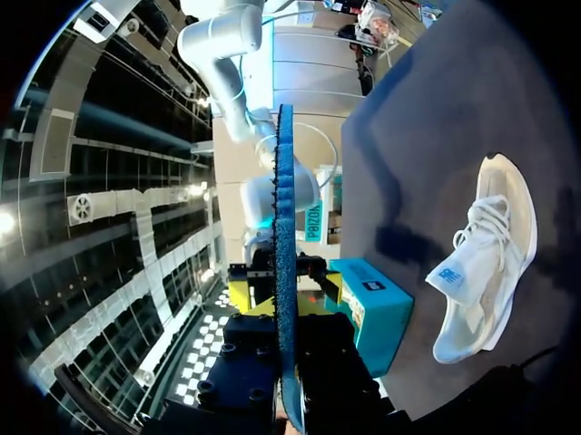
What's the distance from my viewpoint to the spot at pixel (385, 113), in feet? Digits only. 1.6
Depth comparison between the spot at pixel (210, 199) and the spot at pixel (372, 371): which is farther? spot at pixel (210, 199)
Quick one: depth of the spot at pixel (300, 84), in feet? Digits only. 6.1
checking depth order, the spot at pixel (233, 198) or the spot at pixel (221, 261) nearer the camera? spot at pixel (233, 198)
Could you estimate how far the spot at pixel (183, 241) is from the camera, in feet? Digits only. 20.5
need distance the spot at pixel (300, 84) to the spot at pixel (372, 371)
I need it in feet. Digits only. 8.4
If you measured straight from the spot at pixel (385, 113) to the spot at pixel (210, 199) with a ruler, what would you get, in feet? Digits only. 25.1
